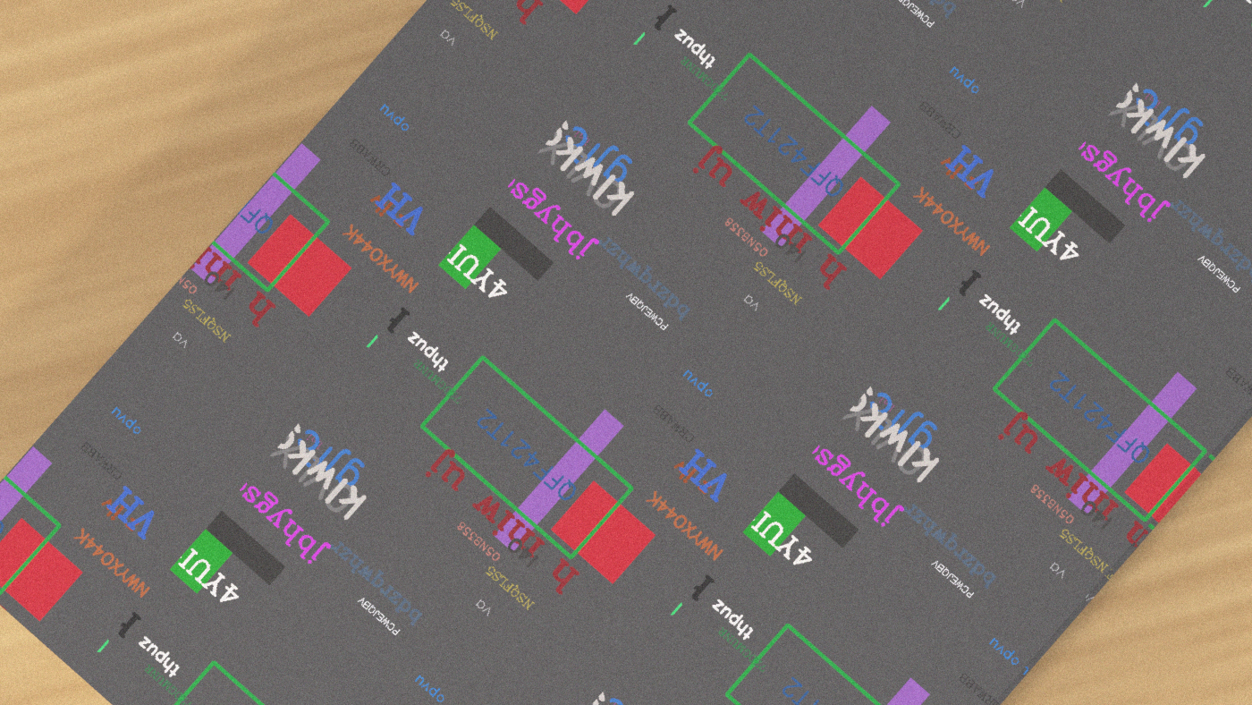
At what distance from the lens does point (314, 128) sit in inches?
29.46

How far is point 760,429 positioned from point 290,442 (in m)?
0.07

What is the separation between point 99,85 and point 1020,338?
152mm

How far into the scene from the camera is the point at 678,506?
74.4 centimetres

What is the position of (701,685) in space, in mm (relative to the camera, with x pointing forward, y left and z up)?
(742, -12, -51)

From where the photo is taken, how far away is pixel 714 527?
2.439ft

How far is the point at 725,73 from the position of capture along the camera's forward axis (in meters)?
0.75

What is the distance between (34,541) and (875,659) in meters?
0.13

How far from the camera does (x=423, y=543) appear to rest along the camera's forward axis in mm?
744

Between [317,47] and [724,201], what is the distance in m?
0.07

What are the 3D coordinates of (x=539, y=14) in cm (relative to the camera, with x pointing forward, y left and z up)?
(74.9, 1.3, 5.2)

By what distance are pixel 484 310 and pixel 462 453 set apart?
0.02 metres

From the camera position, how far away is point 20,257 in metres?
0.77

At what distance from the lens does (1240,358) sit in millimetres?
744

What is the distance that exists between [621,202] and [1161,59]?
3.39 inches

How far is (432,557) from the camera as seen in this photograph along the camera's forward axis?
0.74 meters

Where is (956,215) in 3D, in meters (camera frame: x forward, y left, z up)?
(0.746, -0.051, 0.021)

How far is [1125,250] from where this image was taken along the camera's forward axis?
74.6 centimetres
